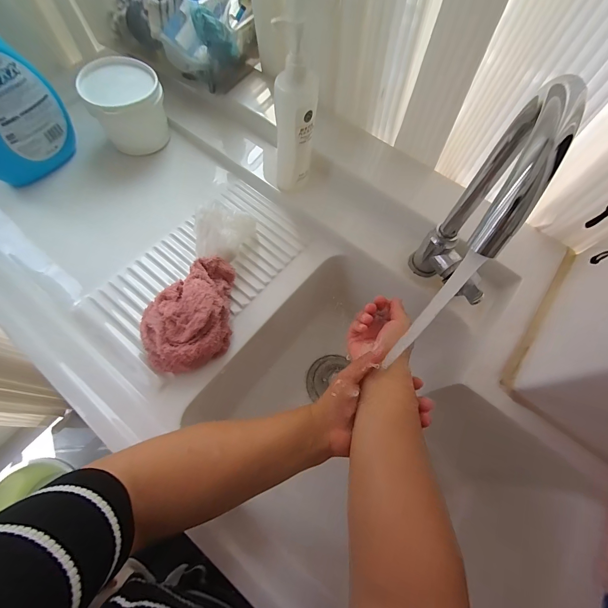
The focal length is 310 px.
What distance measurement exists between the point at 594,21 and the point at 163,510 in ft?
2.265

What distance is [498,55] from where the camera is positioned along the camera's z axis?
418 millimetres

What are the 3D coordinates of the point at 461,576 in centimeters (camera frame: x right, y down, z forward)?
(12.1, 20.9, 23.8)

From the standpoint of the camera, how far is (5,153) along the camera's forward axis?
1.541ft

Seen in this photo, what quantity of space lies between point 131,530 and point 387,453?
22.2cm

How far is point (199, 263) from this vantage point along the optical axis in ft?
1.409

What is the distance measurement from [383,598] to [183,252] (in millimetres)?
472

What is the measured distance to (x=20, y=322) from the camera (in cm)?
40.8

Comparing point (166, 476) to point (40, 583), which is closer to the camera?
point (40, 583)

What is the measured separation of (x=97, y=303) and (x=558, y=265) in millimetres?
656

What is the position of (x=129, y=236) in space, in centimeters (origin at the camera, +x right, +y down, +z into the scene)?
(-44.1, -17.0, 78.6)

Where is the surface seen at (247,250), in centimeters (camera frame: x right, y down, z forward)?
(-9.0, -8.5, 49.7)

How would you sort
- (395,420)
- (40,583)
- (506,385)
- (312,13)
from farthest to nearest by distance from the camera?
(312,13)
(506,385)
(395,420)
(40,583)

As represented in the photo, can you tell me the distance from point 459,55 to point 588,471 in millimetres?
512

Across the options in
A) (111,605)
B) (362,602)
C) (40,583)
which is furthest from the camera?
(362,602)

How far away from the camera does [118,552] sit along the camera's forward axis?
0.231 m

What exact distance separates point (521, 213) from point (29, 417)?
142.6 centimetres

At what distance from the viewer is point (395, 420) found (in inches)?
12.28

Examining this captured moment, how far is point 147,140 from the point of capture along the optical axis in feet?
1.834

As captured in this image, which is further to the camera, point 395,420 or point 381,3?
point 381,3

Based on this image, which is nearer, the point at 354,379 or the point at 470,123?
the point at 354,379

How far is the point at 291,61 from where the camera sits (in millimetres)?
375

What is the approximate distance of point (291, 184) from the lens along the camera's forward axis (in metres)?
0.520
